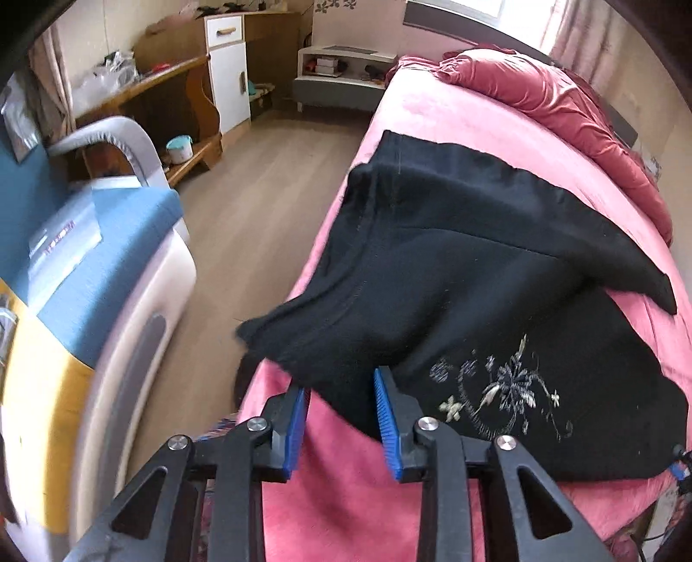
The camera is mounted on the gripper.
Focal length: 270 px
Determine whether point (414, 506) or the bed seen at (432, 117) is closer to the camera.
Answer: point (414, 506)
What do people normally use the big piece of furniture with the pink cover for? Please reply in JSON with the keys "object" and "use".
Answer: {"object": "bed", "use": "sleeping and resting"}
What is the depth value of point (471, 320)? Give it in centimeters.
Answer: 15.8
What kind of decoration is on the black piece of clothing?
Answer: It has a floral design in silvery and pale tones near its lower edge.
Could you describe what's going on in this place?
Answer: This is a bedroom with a wood-look floor, where a dark garment is spread over pink bedding and a two-fingered gripper reaches in from the bottom of the view. A blue, yellow and white piece of furniture or equipment with a grey curved armrest stands on the left. Wooden furniture and a low shelf sit further back, near a bright window with curtains.
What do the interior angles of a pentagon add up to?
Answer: The interior angles of a simple pentagon add up to 540 degrees.
